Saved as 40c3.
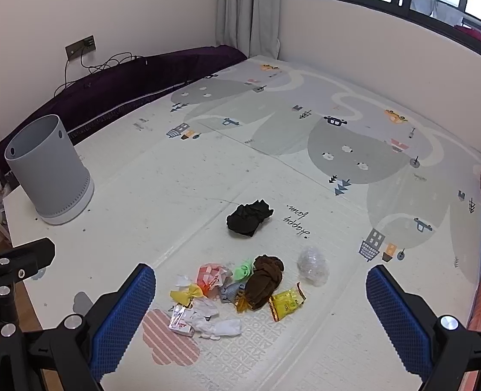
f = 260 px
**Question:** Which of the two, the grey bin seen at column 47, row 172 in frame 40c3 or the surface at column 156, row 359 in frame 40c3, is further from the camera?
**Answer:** grey bin seen at column 47, row 172 in frame 40c3

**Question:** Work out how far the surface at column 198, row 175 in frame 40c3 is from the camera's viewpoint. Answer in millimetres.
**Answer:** 842

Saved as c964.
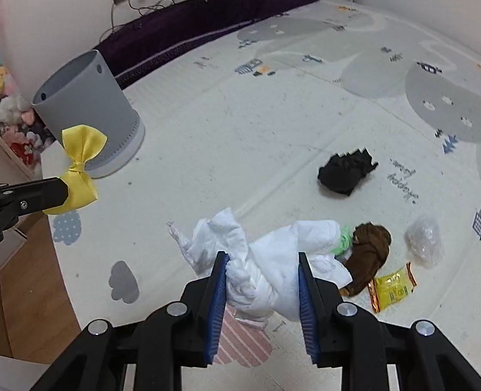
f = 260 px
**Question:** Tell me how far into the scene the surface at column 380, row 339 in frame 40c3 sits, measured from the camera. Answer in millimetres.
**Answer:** 475

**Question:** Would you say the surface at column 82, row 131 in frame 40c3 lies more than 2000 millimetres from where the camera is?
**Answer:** no

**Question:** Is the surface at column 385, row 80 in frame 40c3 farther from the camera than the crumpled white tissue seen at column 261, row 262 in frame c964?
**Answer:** yes

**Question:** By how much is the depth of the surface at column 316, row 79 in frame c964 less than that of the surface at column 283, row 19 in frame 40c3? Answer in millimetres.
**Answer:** 686

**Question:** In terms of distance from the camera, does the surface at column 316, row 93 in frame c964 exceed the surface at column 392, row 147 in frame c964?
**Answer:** yes

